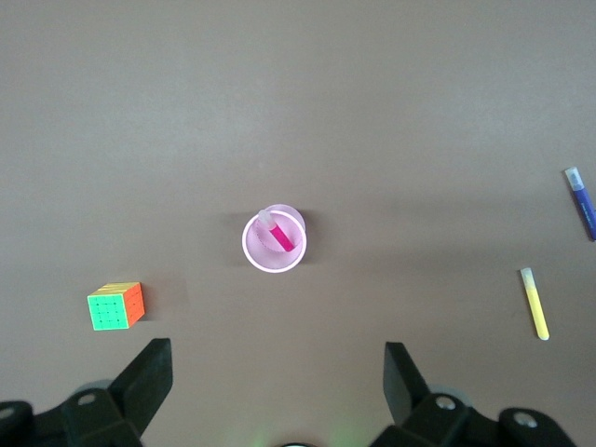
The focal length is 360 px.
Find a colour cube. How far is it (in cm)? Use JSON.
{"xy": [116, 307], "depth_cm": 57.6}
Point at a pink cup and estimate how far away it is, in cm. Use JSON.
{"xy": [264, 250], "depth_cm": 57.7}
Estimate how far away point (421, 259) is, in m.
0.602
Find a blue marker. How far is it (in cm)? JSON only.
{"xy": [572, 177], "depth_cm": 56.5}
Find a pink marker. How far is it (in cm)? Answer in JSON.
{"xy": [265, 218], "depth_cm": 49.2}
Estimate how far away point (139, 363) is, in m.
0.129
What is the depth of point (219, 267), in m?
0.618
